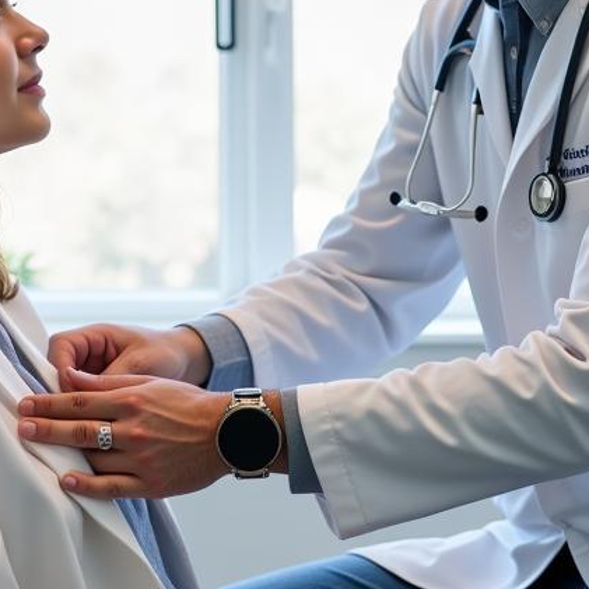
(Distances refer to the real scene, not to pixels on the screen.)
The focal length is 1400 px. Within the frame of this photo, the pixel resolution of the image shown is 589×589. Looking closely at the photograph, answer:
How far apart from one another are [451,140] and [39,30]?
0.55 m

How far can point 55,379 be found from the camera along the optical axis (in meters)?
1.32

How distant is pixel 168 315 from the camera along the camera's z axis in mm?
2500

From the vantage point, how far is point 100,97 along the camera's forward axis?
97.0 inches

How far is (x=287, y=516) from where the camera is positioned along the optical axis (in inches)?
93.1

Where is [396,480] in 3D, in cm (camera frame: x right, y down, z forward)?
(9, 16, 124)

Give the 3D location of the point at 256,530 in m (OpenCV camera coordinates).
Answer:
(-0.06, 0.39, 2.36)

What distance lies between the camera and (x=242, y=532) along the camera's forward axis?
236 centimetres

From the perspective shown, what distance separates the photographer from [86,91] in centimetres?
246

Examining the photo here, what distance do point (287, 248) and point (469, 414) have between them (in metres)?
1.23

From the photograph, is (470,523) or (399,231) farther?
(470,523)

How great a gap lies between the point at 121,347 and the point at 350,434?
1.19ft

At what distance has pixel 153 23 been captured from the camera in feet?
8.04

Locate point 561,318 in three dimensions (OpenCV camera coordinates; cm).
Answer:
(24, 2, 125)

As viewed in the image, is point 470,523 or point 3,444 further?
point 470,523

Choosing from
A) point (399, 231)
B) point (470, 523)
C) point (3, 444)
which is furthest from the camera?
point (470, 523)

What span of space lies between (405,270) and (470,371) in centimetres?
47

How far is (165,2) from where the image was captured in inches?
96.3

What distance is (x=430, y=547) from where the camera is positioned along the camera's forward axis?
160 centimetres

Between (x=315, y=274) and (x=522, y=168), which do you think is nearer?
(x=522, y=168)

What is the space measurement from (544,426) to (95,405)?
0.38 m

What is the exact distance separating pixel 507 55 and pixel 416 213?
0.24 metres

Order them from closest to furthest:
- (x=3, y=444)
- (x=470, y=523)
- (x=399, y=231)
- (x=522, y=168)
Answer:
(x=3, y=444) → (x=522, y=168) → (x=399, y=231) → (x=470, y=523)
